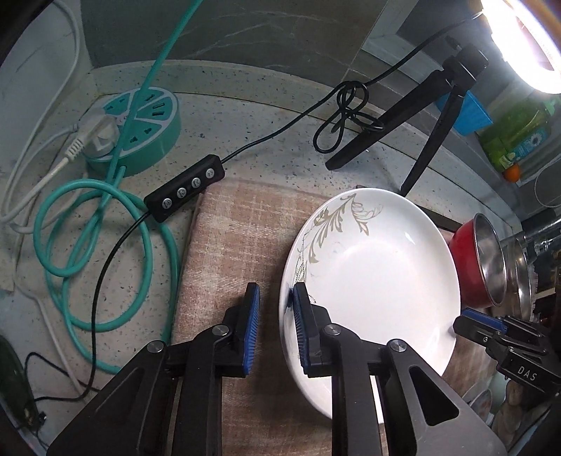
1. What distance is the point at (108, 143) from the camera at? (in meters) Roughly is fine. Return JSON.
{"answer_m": 0.13}
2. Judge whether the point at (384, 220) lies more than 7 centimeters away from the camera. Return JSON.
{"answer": true}
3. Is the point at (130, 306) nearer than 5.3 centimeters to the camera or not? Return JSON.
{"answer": false}
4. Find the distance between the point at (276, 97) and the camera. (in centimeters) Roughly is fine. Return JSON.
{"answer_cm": 23}
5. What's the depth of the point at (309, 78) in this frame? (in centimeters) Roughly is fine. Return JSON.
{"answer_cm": 21}
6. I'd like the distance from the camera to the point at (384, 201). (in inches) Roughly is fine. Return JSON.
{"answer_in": 6}
